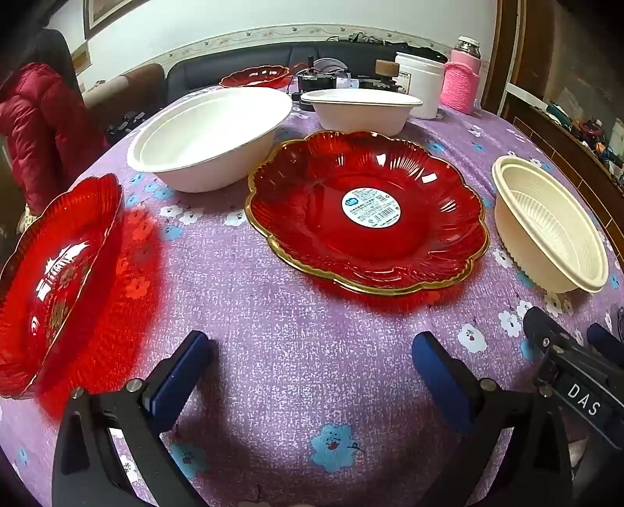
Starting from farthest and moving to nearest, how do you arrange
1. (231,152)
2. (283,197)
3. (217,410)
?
1. (283,197)
2. (231,152)
3. (217,410)

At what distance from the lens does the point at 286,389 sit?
0.323 ft

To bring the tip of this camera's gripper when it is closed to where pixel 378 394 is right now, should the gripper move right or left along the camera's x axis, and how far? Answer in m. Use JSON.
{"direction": "right", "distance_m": 0.031}

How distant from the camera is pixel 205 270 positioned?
13.7 cm

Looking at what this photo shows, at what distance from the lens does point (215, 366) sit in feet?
0.34

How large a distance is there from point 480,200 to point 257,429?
0.646ft

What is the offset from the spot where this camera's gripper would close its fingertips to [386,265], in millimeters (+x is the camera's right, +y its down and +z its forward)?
(44, -34, 5)

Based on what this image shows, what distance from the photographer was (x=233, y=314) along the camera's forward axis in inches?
4.76

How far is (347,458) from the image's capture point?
3.06 inches

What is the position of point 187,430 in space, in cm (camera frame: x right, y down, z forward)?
(-5.9, 8.0, 8.2)

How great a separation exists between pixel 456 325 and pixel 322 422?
8.8cm

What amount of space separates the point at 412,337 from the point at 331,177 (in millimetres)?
135

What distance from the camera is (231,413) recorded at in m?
0.09

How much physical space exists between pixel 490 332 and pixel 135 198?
0.31 meters

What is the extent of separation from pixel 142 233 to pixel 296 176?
0.435 feet

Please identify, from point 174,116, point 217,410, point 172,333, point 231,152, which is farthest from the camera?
point 174,116

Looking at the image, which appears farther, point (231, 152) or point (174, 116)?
point (174, 116)

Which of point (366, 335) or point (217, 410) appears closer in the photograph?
point (217, 410)

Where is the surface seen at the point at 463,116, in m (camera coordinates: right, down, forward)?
(0.310, -0.301, 0.348)

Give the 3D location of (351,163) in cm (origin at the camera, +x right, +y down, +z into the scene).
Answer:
(3.4, -8.4, 19.0)

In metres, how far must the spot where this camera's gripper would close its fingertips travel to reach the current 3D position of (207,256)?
0.08

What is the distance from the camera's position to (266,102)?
0.620 feet

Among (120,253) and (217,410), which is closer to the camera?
(217,410)

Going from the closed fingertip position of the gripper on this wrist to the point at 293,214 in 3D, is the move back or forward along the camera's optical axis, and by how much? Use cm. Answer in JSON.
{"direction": "forward", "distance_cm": 2.9}

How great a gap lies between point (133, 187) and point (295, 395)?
0.850 feet

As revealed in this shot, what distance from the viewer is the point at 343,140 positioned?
0.19m

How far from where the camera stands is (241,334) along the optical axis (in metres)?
0.11
